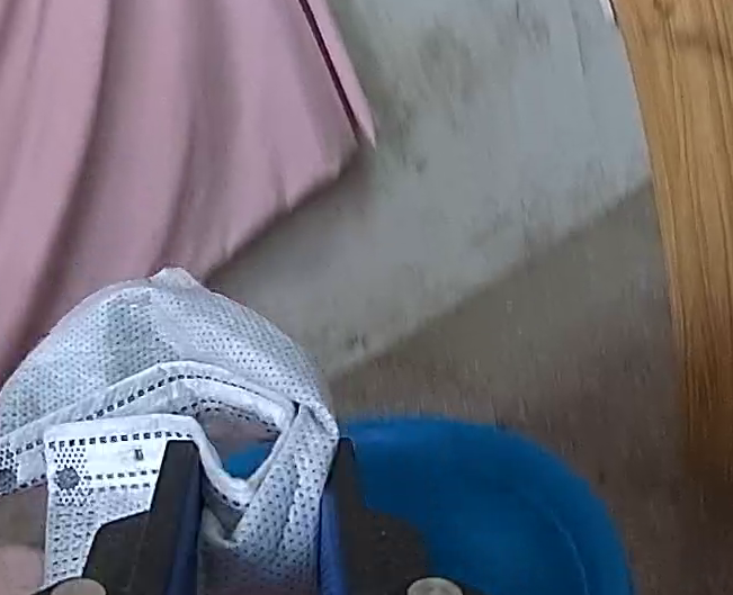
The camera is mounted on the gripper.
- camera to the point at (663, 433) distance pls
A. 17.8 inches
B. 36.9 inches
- B
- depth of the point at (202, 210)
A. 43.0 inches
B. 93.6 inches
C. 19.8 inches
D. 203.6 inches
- A
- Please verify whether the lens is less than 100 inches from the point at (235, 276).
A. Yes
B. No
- A
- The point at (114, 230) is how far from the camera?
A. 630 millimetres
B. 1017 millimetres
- B
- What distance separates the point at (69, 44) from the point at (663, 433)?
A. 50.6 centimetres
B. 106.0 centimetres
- B
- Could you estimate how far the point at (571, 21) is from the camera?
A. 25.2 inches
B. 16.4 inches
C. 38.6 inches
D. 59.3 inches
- D
